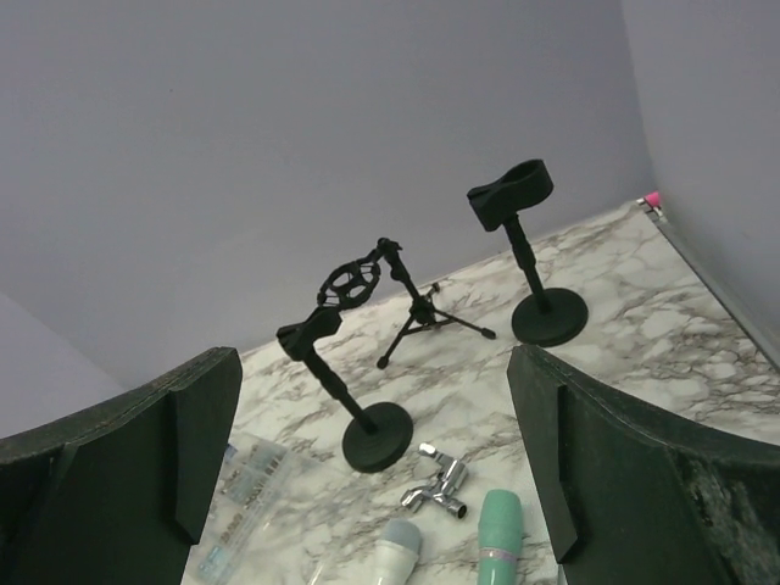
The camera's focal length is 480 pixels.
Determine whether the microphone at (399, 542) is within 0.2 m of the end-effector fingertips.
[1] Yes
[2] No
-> [2] No
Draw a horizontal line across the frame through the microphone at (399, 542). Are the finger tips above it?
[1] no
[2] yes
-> [2] yes
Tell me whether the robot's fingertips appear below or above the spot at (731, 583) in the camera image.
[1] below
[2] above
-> [2] above
